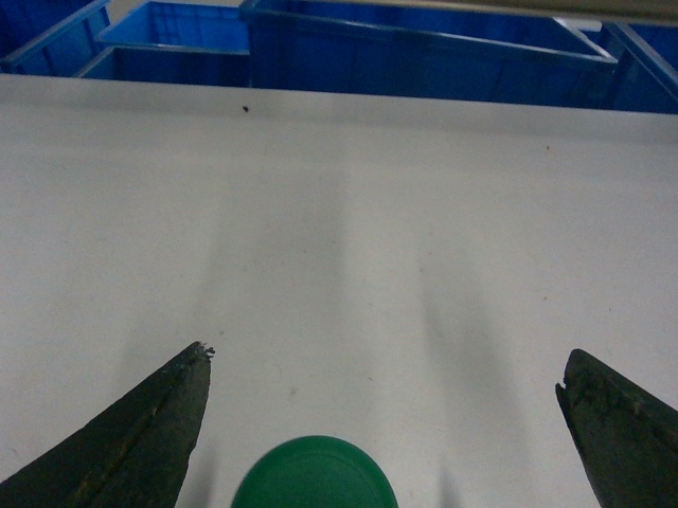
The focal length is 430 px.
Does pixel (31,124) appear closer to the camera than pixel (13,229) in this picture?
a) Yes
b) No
b) No
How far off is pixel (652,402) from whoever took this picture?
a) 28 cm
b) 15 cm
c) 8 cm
c) 8 cm
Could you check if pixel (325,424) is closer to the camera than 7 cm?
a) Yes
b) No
b) No
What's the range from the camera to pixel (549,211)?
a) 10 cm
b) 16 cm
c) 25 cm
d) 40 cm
c) 25 cm
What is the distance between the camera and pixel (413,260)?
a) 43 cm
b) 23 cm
b) 23 cm
